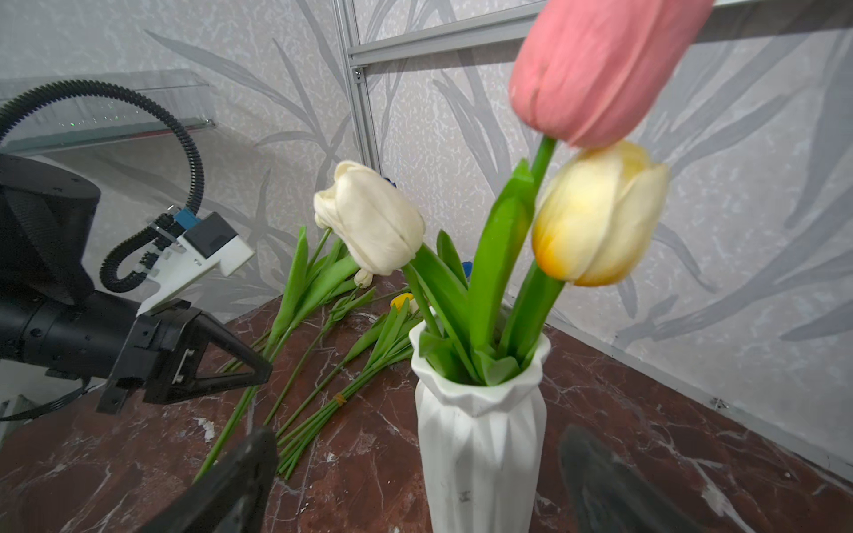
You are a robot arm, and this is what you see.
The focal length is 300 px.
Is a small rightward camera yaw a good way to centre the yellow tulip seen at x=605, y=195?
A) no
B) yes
B)
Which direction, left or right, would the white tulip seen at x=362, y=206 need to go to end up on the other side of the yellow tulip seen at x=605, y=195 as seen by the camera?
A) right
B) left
A)
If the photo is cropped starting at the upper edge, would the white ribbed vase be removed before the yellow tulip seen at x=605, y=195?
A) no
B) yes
A)
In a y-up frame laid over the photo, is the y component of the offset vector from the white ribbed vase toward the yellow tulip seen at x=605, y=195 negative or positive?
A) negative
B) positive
B)
